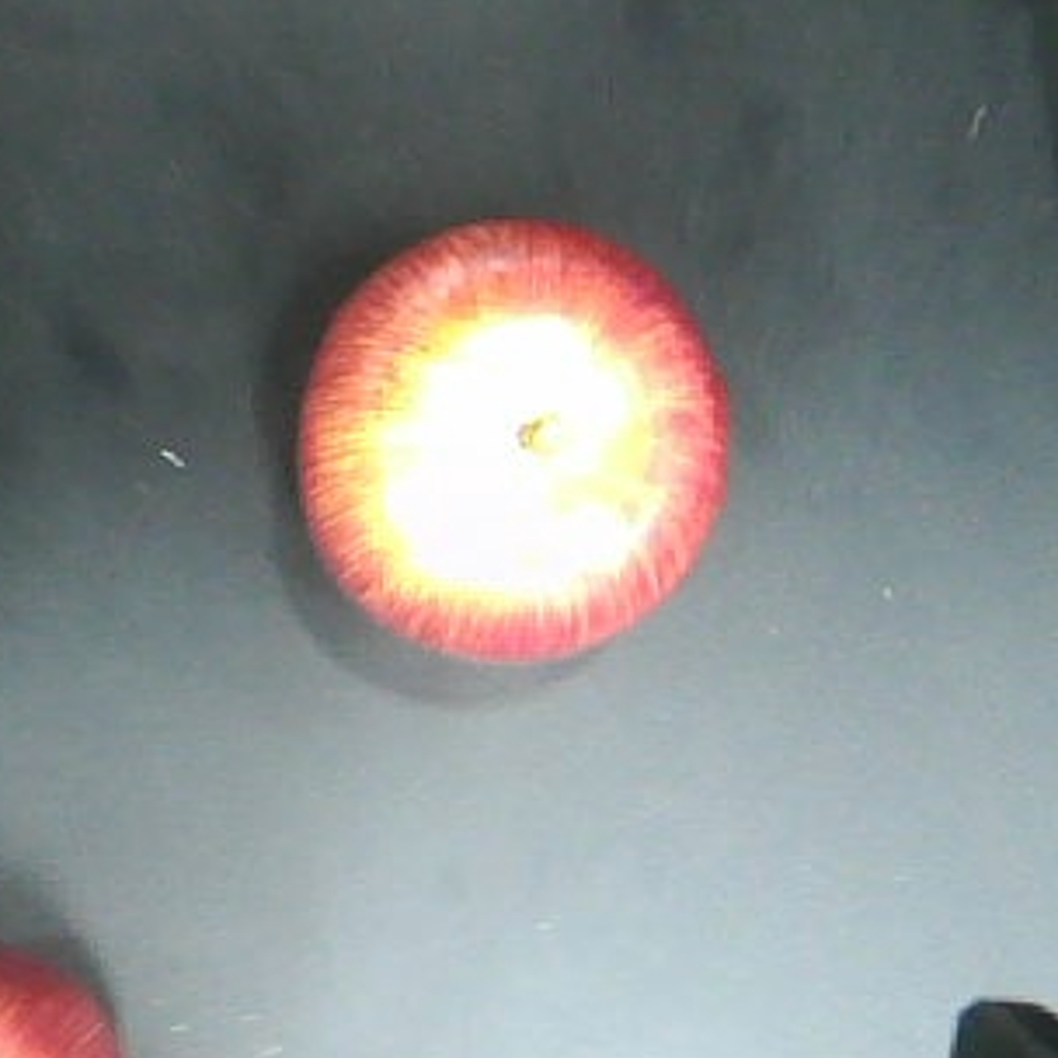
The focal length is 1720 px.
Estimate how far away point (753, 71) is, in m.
0.373
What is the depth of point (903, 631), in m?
0.361
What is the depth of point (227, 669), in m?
0.355
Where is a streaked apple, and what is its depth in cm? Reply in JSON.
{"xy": [513, 412], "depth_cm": 29.3}
